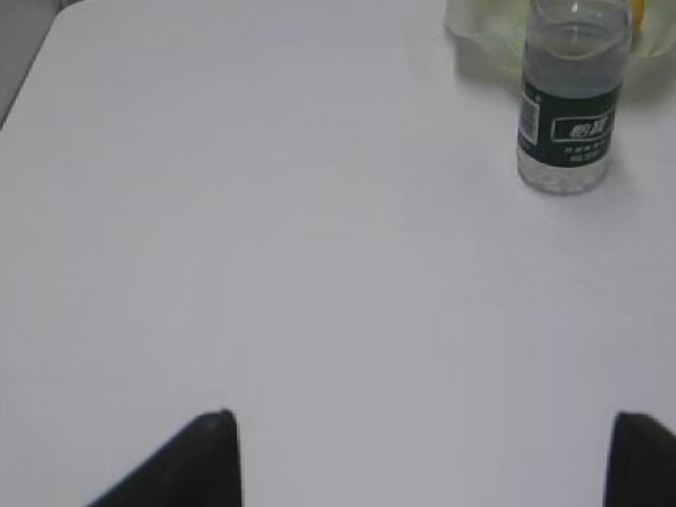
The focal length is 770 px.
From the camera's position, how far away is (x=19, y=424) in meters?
0.420

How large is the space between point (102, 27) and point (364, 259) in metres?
0.363

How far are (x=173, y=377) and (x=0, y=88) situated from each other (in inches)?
12.04

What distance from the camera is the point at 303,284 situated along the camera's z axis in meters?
0.460

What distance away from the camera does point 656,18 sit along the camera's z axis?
0.589 m

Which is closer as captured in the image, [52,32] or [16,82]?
[16,82]

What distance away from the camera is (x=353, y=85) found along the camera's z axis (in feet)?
1.929

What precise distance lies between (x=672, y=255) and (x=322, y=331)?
0.685 ft

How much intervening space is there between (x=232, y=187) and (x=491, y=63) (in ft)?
0.729

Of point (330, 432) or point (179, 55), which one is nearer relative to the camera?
point (330, 432)

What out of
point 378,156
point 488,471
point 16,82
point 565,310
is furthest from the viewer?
point 16,82

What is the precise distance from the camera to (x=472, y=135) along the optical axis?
533 mm

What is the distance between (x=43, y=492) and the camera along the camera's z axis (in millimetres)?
391

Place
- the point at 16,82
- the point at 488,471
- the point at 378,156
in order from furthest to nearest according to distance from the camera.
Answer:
the point at 16,82 > the point at 378,156 > the point at 488,471

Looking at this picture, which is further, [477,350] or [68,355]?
[68,355]

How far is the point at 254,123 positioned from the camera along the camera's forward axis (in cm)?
57.1

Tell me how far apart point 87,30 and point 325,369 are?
0.419 metres

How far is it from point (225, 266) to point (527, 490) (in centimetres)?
22.5

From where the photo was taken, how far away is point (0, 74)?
0.606 meters

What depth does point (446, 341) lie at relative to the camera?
1.374 ft

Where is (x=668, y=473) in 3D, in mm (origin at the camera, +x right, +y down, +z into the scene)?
(41, 27, 93)

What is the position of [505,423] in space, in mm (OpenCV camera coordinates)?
(84, 85, 381)

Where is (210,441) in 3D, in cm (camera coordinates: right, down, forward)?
(-1.7, 2.6, 10.7)
